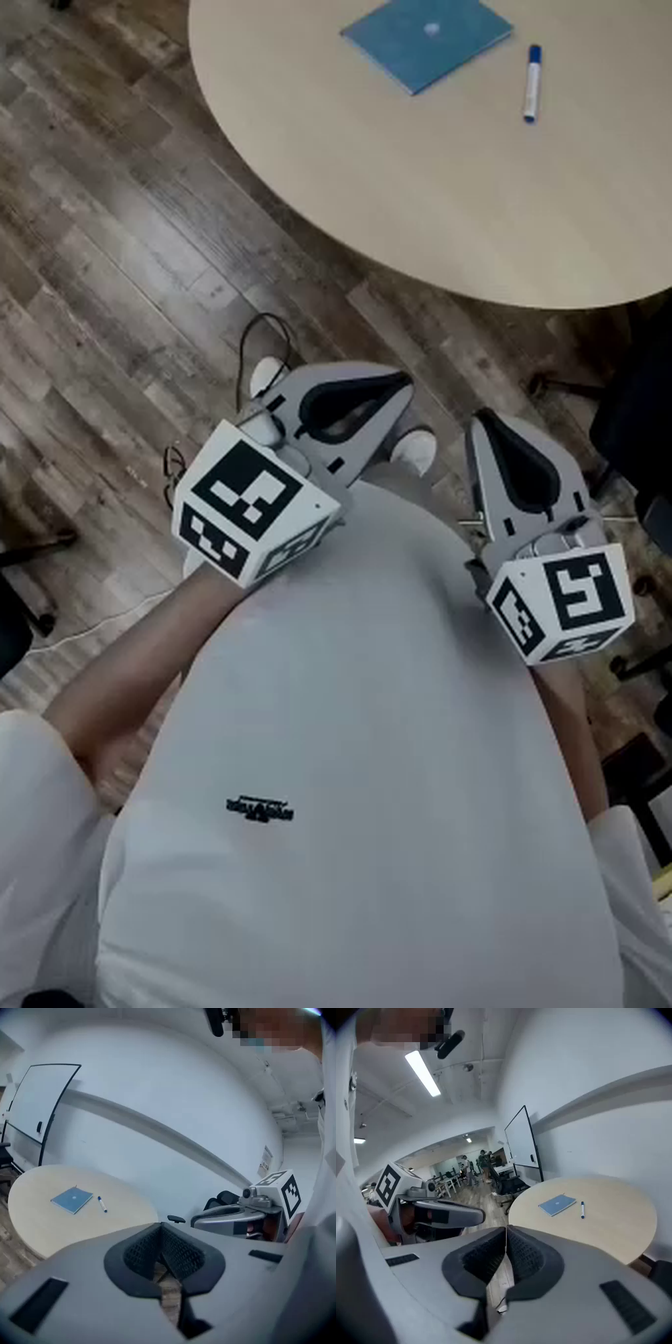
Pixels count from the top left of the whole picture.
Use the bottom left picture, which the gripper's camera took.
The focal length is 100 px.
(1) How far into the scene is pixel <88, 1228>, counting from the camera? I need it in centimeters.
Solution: 34.6 cm
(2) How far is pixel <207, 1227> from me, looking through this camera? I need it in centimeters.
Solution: 12.8 cm
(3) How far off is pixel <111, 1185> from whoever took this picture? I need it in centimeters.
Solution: 89.0 cm
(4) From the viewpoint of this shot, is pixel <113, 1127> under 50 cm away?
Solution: nope
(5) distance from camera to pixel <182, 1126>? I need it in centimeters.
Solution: 104.7 cm
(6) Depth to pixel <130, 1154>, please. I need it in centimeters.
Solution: 112.2 cm
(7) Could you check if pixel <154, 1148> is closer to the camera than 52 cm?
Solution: nope
